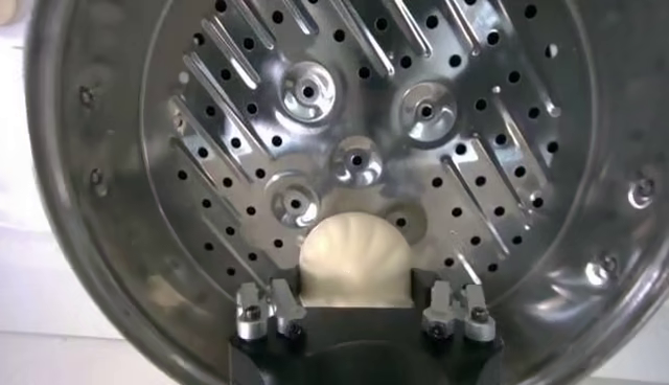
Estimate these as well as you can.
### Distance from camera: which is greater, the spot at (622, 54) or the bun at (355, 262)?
The bun at (355, 262)

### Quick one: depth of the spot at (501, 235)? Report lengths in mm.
227 millimeters

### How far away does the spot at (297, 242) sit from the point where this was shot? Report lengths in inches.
9.5 inches

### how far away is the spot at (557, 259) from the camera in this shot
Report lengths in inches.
8.4 inches

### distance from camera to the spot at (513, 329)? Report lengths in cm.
20.6 centimeters

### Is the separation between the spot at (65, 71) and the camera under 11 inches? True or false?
True

